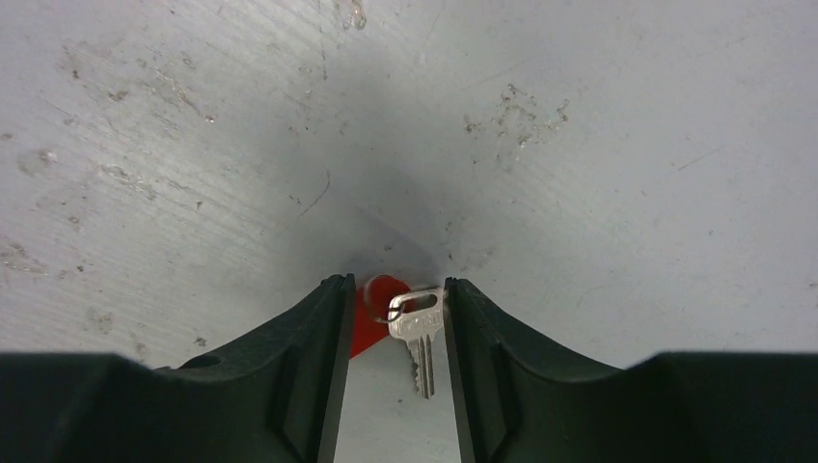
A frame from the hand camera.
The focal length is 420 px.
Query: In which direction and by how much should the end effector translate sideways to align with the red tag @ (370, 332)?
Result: 1.0 cm left
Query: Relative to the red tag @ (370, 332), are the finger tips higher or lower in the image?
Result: higher
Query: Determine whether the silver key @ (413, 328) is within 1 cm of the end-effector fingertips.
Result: no
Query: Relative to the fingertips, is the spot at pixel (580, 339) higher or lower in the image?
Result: lower
